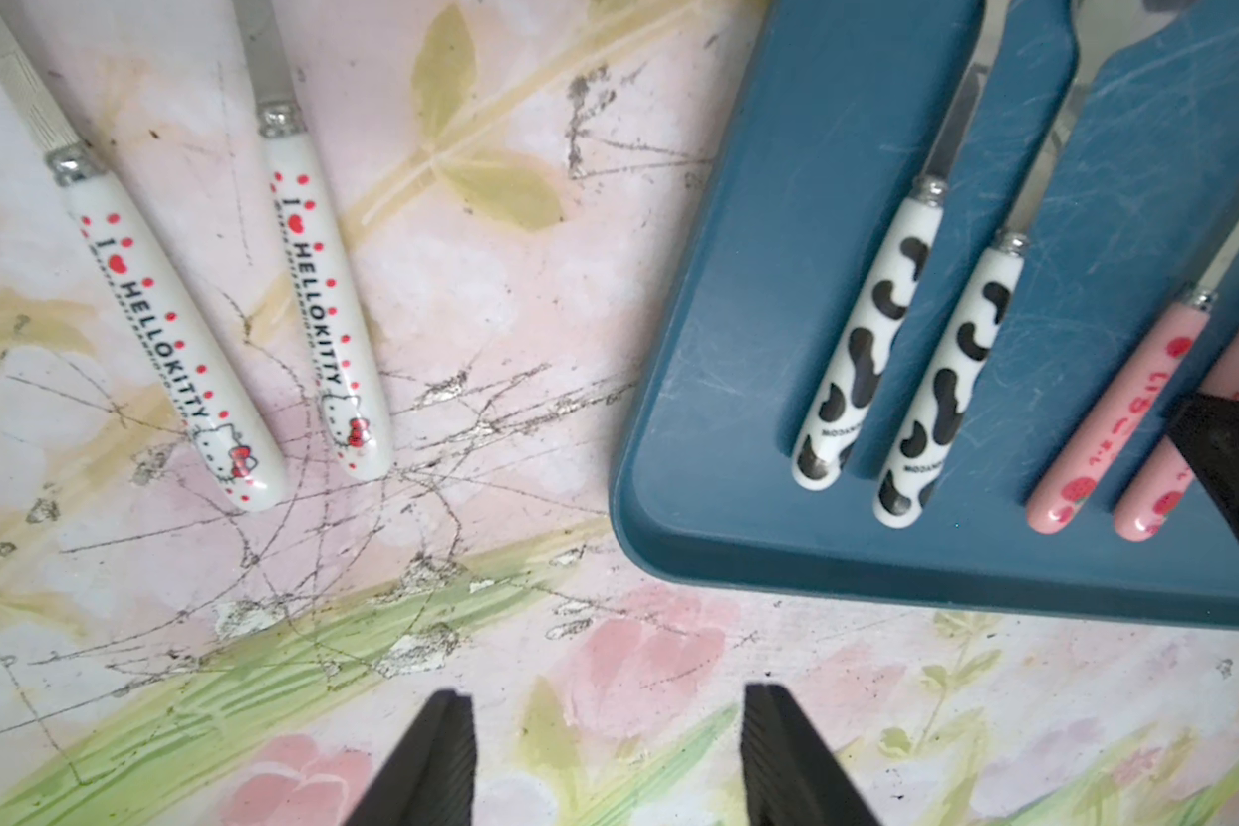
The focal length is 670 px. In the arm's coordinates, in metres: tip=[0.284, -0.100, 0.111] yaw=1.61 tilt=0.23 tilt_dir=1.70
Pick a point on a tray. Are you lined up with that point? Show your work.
Tray: at (699, 406)
Spot straight below the gripper: (529, 385)
Offset right in the picture ≈ 0.048 m
Offset up in the picture ≈ -0.010 m
Picture right, in the arm's axes = (cos(yaw), sin(yaw)) = (cos(1.61), sin(1.61)) = (-0.039, 0.999)
Picture up, in the arm's axes = (-sin(yaw), cos(yaw)) = (-0.999, -0.039)
Move = offset right × picture right + offset up × picture up = 0.048 × (-0.039, 0.999) + (-0.010) × (-0.999, -0.039) = (0.008, 0.048) m
Goal = tip + move = (0.284, -0.100) + (0.008, 0.048) = (0.292, -0.052) m
Length of the move = √(0.008² + 0.048²) = 0.049 m
Lined up (within 0.02 m)? 0.049 ≥ 0.02, so no
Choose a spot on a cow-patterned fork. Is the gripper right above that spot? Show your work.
Cow-patterned fork: at (866, 345)
Spot straight below the gripper: (529, 385)
Offset right in the picture ≈ 0.087 m
Offset up in the picture ≈ 0.011 m
Picture right, in the arm's axes = (cos(yaw), sin(yaw)) = (cos(1.61), sin(1.61)) = (-0.039, 0.999)
Picture up, in the arm's axes = (-sin(yaw), cos(yaw)) = (-0.999, -0.039)
Move = offset right × picture right + offset up × picture up = 0.087 × (-0.039, 0.999) + 0.011 × (-0.999, -0.039) = (-0.014, 0.086) m
Goal = tip + move = (0.284, -0.100) + (-0.014, 0.086) = (0.270, -0.014) m
Length of the move = √((-0.014)² + 0.086²) = 0.087 m
Lined up (within 0.02 m)? 0.087 ≥ 0.02, so no
